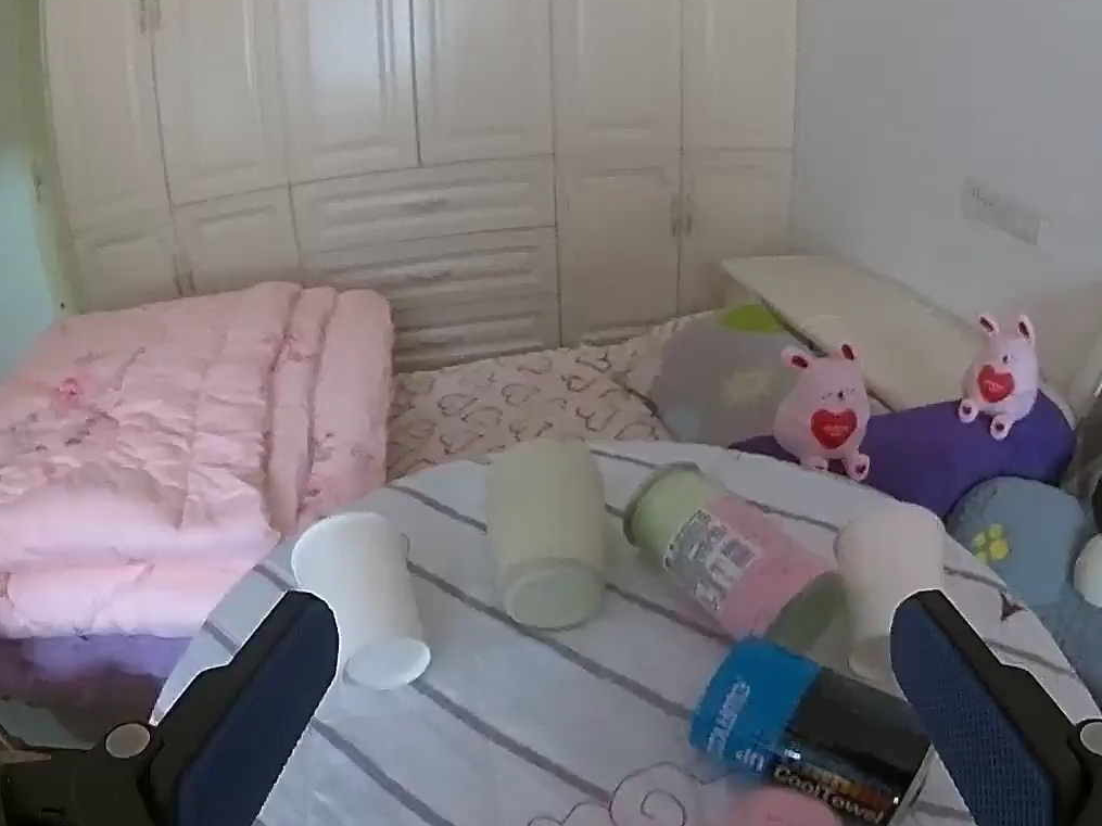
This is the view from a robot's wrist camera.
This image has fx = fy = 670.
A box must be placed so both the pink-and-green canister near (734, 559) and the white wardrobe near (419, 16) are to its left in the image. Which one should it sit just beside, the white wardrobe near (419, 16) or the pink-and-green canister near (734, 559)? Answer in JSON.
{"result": "the pink-and-green canister"}
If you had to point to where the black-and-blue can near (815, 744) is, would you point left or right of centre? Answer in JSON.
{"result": "right"}
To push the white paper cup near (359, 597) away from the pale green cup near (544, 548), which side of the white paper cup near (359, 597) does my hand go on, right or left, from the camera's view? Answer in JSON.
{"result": "right"}
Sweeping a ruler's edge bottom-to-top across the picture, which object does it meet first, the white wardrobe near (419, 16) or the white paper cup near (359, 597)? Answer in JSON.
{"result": "the white paper cup"}
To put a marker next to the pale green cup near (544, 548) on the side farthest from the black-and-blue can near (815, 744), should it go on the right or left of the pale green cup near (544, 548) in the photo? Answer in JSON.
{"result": "left"}
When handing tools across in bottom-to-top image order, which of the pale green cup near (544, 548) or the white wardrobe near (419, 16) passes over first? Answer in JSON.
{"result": "the pale green cup"}
